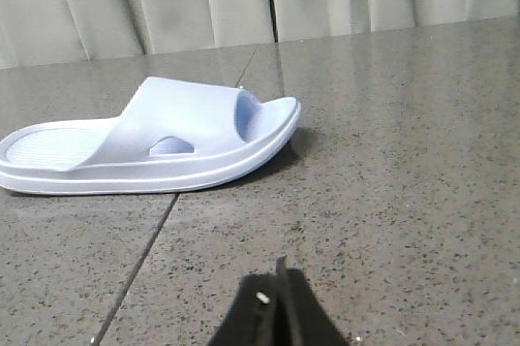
(1) How long would the slipper near (x=183, y=135) be if I held it up to a ruler?
a) 46.7 cm b) 22.8 cm
Solution: b
